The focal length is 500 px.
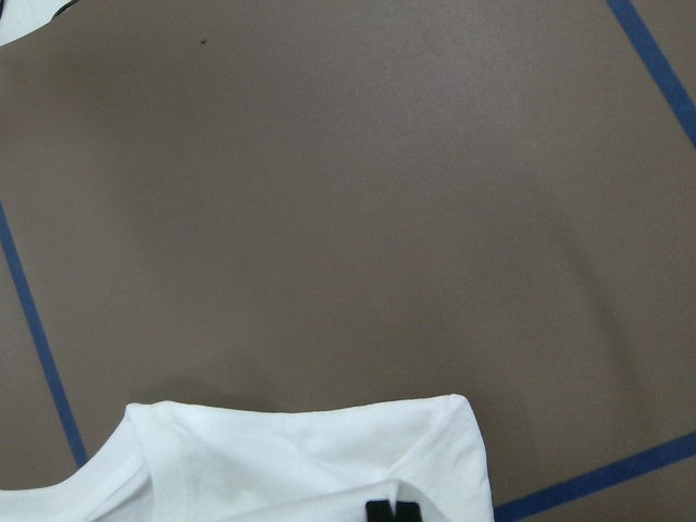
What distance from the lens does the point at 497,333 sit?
261 mm

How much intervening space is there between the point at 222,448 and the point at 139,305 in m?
0.102

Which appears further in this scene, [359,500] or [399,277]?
[399,277]

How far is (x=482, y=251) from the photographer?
0.871 ft

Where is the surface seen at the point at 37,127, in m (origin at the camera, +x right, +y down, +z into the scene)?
(-0.214, -0.090, 0.344)

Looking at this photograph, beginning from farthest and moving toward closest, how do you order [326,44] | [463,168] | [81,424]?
[81,424], [326,44], [463,168]

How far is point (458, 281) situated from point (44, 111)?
0.300 metres

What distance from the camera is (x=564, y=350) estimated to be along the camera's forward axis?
0.252 metres

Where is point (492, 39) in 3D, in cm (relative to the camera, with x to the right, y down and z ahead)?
(7.8, -11.9, 27.3)

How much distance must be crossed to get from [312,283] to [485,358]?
10.2 centimetres

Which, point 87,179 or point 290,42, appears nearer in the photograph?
point 290,42

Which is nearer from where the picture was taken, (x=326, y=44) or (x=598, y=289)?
(x=598, y=289)

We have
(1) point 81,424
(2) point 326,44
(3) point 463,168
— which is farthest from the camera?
(1) point 81,424

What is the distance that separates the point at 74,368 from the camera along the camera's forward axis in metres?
0.322

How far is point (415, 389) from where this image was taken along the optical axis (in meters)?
0.269

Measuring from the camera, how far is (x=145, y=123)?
32.3 centimetres

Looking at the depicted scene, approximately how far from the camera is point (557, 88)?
26.3 cm

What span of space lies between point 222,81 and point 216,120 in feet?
0.082

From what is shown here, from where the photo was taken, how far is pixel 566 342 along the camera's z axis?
252 mm

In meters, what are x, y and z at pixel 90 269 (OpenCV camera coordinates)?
(-0.167, 0.006, 0.325)

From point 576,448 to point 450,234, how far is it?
0.123m

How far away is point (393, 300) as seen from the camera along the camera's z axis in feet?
0.902

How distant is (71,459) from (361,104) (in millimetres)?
284
